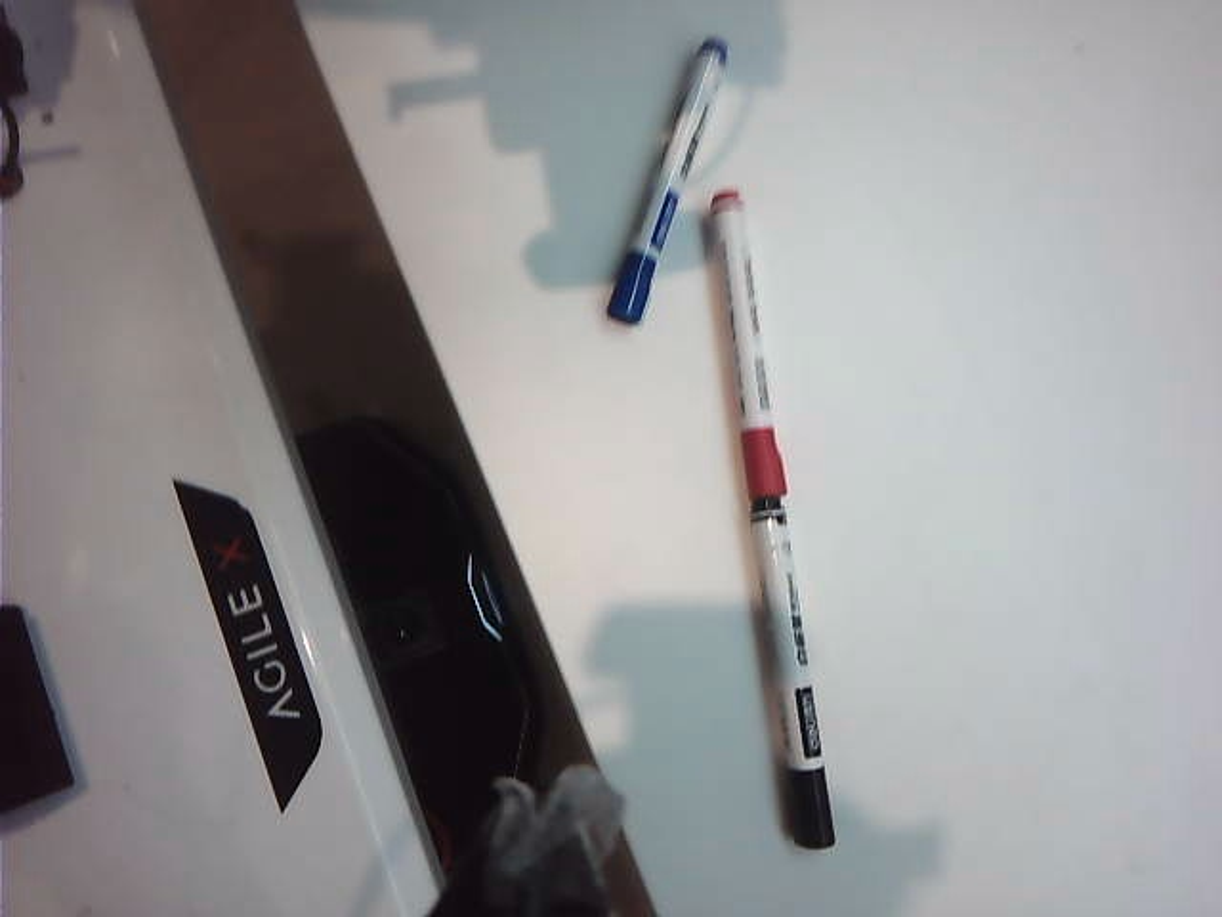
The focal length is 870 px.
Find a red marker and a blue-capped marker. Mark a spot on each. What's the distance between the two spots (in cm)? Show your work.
Red marker: pixel (760, 453), depth: about 38.0 cm
Blue-capped marker: pixel (631, 297), depth: about 39.1 cm
Gap in the image plane: about 9.1 cm
Depth gap = 39.1 - 38.0 = 1.1 cm
Distance = sqrt(gap in the image plane^2 + depth gap^2) = sqrt(9.1^2 + 1.1^2) = 9.2 cm
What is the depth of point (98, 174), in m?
0.406
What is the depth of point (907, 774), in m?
0.374
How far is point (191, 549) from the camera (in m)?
0.381
